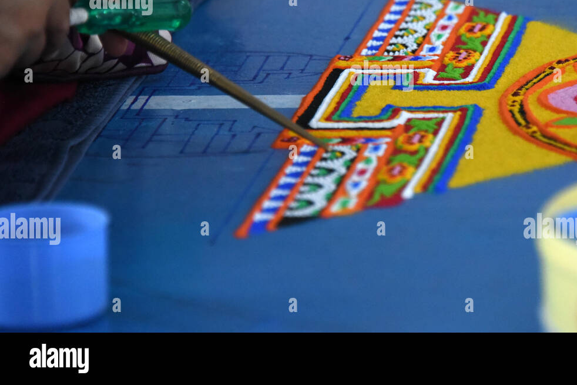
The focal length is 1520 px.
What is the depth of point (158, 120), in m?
1.197
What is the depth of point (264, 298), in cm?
93.9
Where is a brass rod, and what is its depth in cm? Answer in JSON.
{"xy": [197, 71], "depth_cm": 105.5}
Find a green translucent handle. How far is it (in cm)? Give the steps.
Pixel: (137, 15)
Endpoints: (76, 25), (191, 10)
Size in the image = sqrt((191 - 76)**2 + (25 - 10)**2) = 116 px
Physical size ~ 7.4 cm
Distance = focal length * physical size / size in the image = 1520 * 7.4 / 116 = 97.0 cm
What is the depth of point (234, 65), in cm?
132.3
